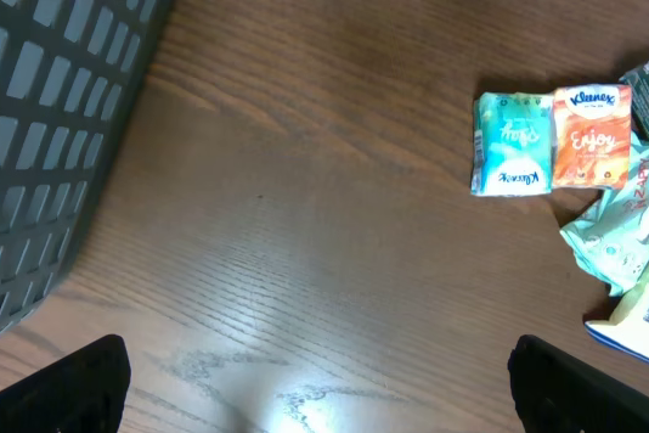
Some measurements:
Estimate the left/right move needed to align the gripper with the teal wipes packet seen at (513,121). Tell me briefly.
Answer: Approximately 14.2 centimeters right.
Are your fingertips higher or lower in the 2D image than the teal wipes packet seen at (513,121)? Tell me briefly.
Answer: The fingertips are lower in the 2D image.
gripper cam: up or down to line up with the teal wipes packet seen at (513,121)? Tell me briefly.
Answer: Up, in its own frame.
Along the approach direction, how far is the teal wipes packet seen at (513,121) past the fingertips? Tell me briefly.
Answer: 21.4 centimeters forward.
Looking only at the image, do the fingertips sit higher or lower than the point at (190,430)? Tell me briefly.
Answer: The fingertips are higher in the image.
